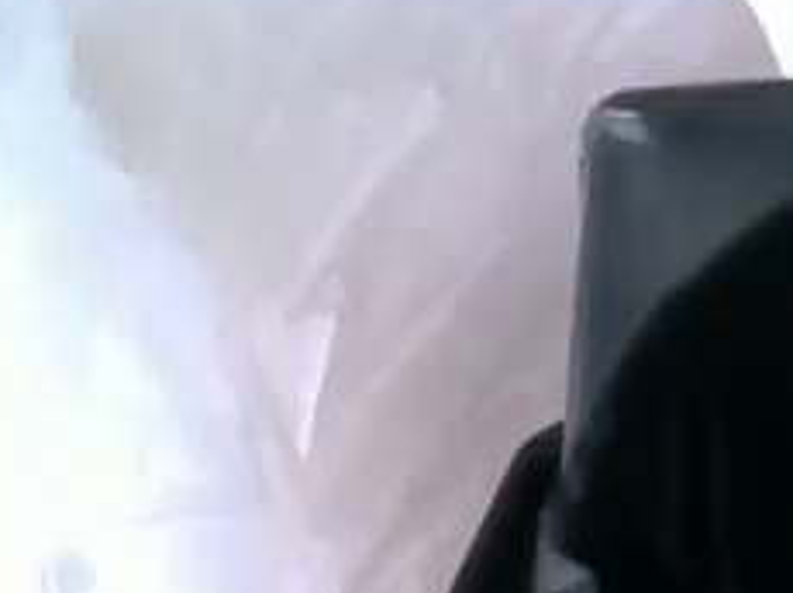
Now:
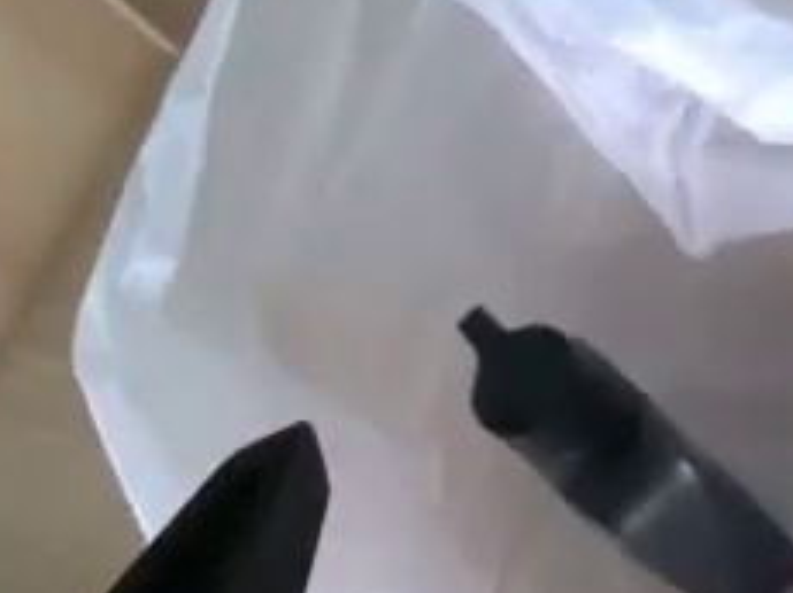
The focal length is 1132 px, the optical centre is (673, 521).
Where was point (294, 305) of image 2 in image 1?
[144, 20]
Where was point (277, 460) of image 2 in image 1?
on the gripper
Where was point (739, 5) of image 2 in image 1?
out of view
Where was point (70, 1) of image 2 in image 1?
out of view
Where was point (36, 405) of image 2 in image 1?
out of view
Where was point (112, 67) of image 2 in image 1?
out of view
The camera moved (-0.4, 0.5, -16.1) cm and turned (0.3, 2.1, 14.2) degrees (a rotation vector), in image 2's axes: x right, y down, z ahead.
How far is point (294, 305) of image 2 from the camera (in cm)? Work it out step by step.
In image 1: (144, 20)
Lens distortion: too large to triangulate
Estimated depth ≈ 37.1 cm
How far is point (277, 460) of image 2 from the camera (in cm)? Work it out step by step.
In image 1: it moves with the camera, so can't triangulate
Estimated depth ≈ 11.3 cm
